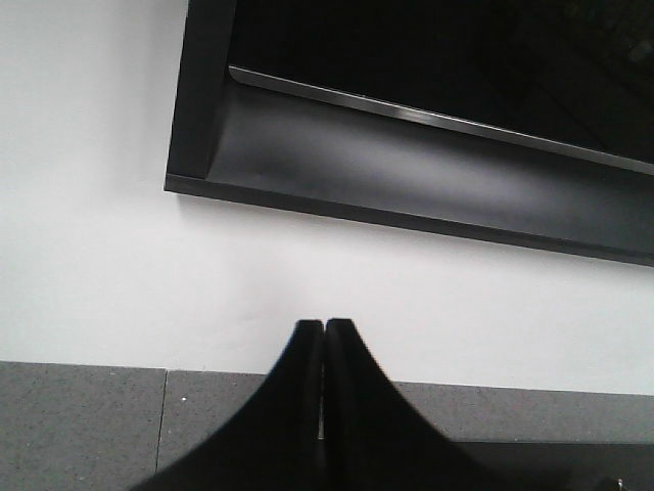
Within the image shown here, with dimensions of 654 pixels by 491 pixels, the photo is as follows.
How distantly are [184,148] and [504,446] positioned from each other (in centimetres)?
58.1

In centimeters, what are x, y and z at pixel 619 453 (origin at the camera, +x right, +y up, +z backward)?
(41.5, -32.0, -75.2)

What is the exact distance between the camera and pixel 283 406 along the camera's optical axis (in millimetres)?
79

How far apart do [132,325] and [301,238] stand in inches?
9.29

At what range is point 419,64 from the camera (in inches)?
18.65

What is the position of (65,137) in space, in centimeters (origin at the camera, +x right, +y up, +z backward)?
(-25.9, 9.3, -49.2)

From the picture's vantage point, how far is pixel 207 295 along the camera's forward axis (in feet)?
2.045

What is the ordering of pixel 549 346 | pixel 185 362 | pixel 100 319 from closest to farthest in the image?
pixel 100 319, pixel 185 362, pixel 549 346

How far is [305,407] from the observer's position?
7.9 centimetres

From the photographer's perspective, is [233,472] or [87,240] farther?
[87,240]

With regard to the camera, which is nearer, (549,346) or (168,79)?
(168,79)

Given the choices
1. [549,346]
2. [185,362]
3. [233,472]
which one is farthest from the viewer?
[549,346]

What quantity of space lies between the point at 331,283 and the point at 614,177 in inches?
14.36

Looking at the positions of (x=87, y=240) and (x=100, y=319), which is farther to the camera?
(x=100, y=319)

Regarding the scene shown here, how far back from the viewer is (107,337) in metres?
0.627

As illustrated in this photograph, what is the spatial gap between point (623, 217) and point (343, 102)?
0.398 metres

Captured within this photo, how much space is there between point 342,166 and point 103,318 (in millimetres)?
346

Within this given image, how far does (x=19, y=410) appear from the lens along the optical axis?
575 millimetres

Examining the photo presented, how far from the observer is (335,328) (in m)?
0.110

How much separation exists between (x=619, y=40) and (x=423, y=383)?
0.521 meters

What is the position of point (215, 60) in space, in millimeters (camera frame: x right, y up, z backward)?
(-96, 140, -411)

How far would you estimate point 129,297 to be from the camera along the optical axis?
60.2cm

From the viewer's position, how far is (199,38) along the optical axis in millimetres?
398
